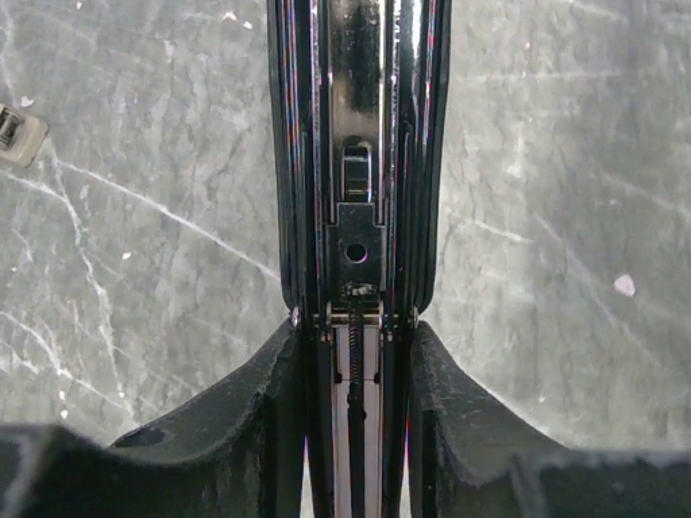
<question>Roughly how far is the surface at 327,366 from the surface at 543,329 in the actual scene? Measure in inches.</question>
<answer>7.0</answer>
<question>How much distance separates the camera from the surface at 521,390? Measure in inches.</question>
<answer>10.8</answer>
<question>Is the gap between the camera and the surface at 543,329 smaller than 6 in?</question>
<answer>nope</answer>
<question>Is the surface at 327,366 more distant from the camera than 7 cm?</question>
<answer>yep</answer>
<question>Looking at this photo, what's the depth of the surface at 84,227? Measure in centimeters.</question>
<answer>36.1</answer>
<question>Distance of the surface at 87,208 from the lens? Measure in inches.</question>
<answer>14.3</answer>
